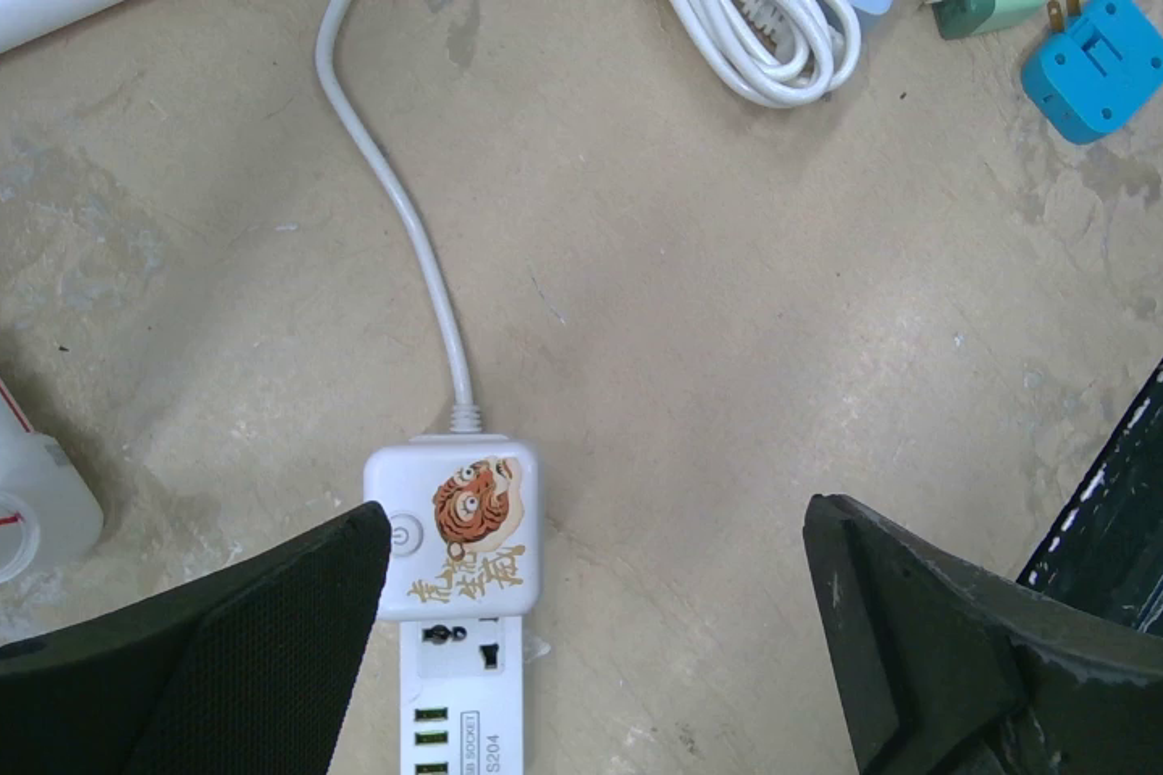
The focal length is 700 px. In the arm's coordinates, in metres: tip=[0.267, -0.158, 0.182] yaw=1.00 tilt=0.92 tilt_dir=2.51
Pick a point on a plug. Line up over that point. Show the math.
Plug: pixel (1094, 73)
Spot straight below the gripper: (589, 473)
Error right in the picture: about 0.247 m
Error up in the picture: about 0.200 m
Picture right, in the arm's axes = (cos(yaw), sin(yaw)) = (cos(1.00), sin(1.00)) = (0.540, 0.841)
Picture up, in the arm's axes = (-sin(yaw), cos(yaw)) = (-0.841, 0.540)
Move = error right * picture right + error up * picture up = 0.247 * (0.540, 0.841) + 0.200 * (-0.841, 0.540) = (-0.035, 0.316) m
New position = tip + move = (0.267, -0.158) + (-0.035, 0.316) = (0.232, 0.158) m
Length of the move = sqrt((-0.035)^2 + 0.316^2) = 0.318 m
Lined up before the move (within 0.02 m)? 0.318 >= 0.02, so no
